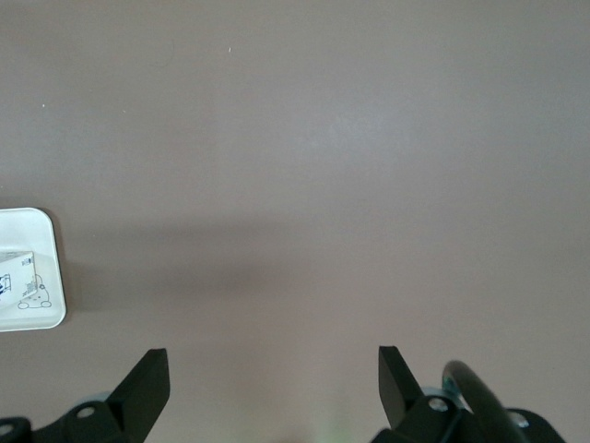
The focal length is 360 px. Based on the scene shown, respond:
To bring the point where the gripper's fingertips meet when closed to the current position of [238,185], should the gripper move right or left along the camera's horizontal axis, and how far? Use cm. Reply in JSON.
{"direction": "left", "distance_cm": 9.1}

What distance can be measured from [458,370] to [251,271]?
0.53 meters

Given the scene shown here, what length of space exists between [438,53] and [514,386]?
2.078ft

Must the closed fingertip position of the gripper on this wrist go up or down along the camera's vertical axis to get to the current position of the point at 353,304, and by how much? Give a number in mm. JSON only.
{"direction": "down", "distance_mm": 88}

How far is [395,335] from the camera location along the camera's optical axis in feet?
2.18

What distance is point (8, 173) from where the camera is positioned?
607 mm

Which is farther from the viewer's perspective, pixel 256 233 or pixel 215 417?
pixel 215 417

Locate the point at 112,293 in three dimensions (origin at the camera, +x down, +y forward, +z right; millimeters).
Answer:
(127, 642, -334)

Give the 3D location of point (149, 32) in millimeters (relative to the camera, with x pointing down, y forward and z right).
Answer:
(-311, 578, -241)

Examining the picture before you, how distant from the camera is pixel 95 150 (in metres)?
0.60

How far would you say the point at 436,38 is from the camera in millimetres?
585

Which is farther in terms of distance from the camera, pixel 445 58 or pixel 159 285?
pixel 159 285

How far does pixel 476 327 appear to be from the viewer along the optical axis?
2.175 ft

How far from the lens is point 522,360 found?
67.5 centimetres

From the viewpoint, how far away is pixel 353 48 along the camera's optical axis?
0.59 m

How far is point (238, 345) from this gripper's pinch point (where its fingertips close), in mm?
534

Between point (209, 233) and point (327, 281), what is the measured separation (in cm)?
22.7

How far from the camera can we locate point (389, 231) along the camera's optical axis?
633 millimetres

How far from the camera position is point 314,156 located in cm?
61.1

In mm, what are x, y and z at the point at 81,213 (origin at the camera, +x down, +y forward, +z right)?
(-16, 619, -377)

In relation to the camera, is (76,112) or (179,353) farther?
(179,353)

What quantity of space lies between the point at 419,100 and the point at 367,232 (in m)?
0.24

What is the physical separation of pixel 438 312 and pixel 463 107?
1.202 ft

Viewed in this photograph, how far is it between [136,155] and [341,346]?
50.0 cm

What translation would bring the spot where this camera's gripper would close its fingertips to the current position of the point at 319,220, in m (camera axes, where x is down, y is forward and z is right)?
(-0.065, 0.464, 0.050)
